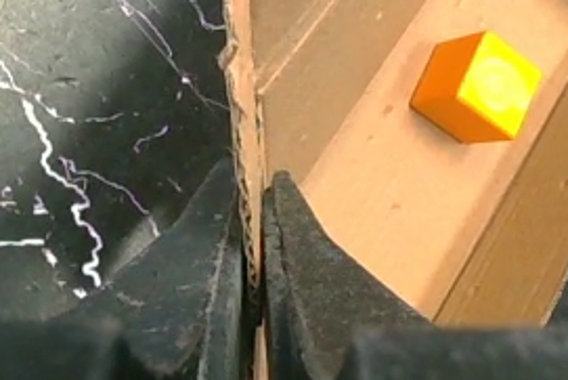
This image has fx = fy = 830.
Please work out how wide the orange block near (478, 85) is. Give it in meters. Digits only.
0.038
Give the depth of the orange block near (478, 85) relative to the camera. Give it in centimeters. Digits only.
27.8
